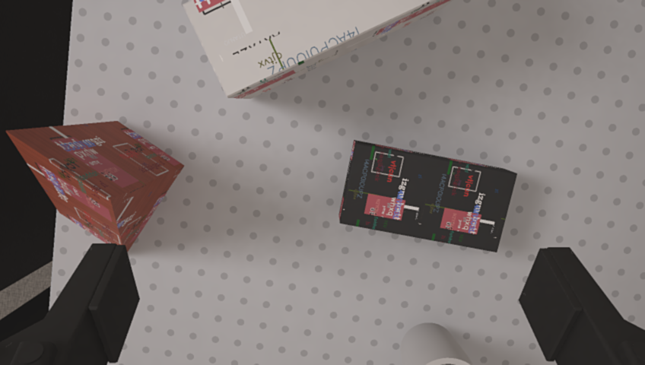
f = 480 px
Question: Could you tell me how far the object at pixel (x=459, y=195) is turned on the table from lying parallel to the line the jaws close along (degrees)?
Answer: Approximately 10 degrees

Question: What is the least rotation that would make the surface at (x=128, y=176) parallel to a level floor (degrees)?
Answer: Approximately 90 degrees

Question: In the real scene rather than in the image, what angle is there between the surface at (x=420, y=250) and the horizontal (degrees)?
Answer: Approximately 0 degrees

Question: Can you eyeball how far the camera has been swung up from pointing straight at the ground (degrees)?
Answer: Approximately 9 degrees

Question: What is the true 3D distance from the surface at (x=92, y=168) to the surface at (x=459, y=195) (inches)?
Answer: Approximately 8.6 inches

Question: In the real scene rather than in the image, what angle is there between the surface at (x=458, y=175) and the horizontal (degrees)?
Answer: Approximately 0 degrees

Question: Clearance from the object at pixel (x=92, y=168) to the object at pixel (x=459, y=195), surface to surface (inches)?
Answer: Approximately 4.4 inches

